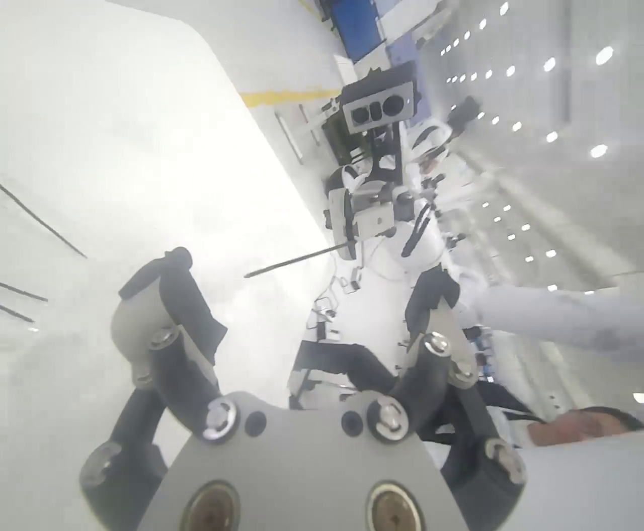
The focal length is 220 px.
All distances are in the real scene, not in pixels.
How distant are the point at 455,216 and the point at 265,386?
707.4 centimetres

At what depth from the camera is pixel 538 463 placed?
26.3 centimetres

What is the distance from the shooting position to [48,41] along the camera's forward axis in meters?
0.247

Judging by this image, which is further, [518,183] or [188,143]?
[518,183]

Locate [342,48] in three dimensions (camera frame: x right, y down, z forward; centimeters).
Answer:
(71.7, -473.3, 491.4)

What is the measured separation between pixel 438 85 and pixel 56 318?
7538 mm

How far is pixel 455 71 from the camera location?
17.048ft

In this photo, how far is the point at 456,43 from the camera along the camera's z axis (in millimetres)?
4988

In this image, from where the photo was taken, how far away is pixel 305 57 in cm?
320.7

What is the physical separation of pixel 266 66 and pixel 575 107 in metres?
5.512

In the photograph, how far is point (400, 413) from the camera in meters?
0.058

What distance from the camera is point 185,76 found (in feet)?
1.320

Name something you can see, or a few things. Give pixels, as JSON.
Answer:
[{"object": "zip tie", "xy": [296, 261]}]

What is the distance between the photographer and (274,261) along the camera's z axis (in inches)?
18.46

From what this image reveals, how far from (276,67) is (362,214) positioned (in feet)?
10.065

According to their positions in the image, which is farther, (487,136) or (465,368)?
(487,136)

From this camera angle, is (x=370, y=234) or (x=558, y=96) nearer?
(x=370, y=234)

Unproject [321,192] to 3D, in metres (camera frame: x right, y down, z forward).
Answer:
(0.131, -0.803, 2.525)
